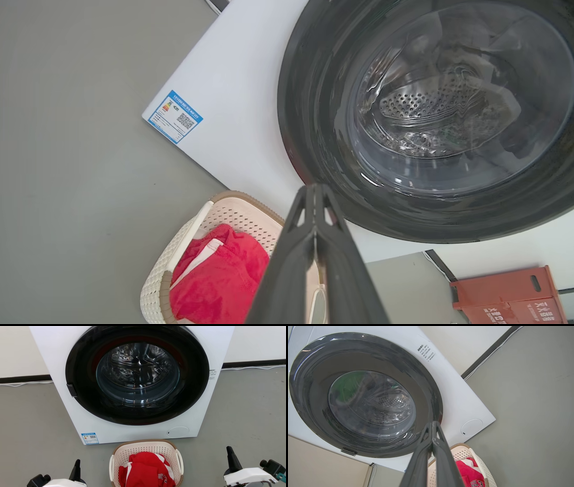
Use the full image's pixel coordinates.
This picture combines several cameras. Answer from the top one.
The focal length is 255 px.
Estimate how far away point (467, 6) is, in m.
0.283
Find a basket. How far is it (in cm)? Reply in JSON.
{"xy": [219, 219], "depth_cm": 47.0}
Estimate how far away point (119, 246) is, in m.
0.408
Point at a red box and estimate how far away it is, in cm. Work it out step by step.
Pixel: (509, 298)
Endpoints: (457, 309), (558, 295)
Size in pixels = sqrt((558 - 457)^2 + (309 - 295)^2) = 102 px
Actual size: about 39.9 cm
Distance = focal length * actual size / size in pixels = 255 * 39.9 / 102 = 99.8 cm
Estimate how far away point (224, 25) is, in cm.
35.4
